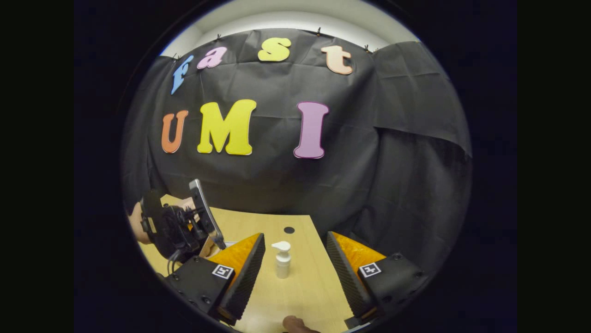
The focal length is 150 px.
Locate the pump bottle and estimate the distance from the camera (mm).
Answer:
(282, 260), 329 mm

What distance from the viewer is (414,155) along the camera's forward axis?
62.6cm

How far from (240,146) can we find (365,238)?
112.7cm

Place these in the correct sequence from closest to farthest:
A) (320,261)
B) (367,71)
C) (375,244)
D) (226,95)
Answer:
1. (320,261)
2. (226,95)
3. (367,71)
4. (375,244)

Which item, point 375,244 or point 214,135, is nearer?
point 214,135

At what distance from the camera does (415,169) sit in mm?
624

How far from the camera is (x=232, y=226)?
2.007 ft

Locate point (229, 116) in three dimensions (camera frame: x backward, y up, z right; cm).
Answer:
(-63.2, 30.6, -34.8)

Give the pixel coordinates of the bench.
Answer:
(300,286)

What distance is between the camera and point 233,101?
0.618 metres

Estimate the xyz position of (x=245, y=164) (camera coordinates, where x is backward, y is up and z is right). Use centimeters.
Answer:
(-69.8, 2.6, -26.0)

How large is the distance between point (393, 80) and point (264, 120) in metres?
0.901

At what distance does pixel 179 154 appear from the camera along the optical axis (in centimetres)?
65.6

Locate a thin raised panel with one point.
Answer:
(203, 213)

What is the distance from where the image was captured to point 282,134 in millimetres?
679

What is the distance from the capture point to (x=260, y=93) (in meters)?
0.632

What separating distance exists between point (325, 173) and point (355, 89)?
2.048 feet

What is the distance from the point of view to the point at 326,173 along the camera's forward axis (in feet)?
2.635

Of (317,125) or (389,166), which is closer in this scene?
(317,125)

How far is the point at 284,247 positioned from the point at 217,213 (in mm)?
563
